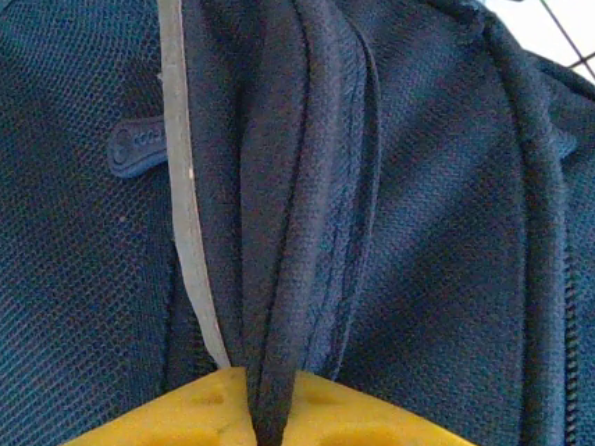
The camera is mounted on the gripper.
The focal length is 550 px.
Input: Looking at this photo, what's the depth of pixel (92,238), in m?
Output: 0.124m
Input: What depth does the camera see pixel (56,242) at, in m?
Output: 0.124m
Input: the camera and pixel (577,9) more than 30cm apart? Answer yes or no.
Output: Yes
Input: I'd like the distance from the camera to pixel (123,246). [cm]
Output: 12.3cm
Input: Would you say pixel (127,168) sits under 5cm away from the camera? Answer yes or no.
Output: No
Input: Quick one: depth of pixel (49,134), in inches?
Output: 5.1in
